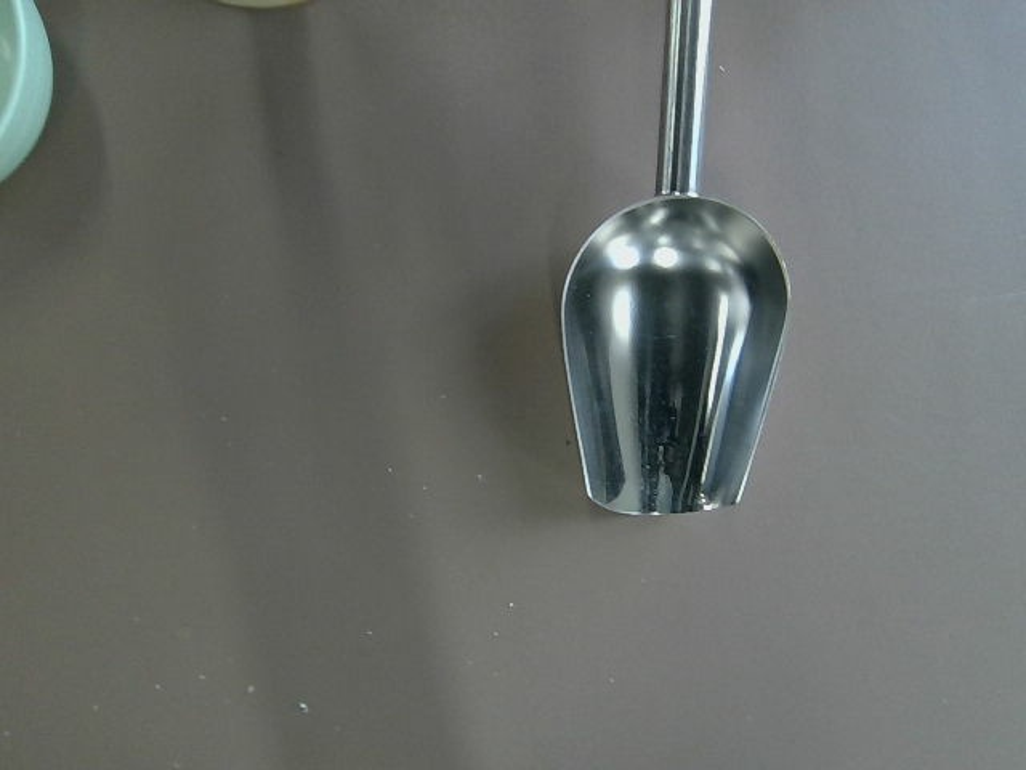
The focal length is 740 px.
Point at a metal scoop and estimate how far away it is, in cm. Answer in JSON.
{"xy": [675, 292], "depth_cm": 32.7}
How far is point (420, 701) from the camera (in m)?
0.36
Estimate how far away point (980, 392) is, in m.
0.35
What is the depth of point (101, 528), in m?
0.36
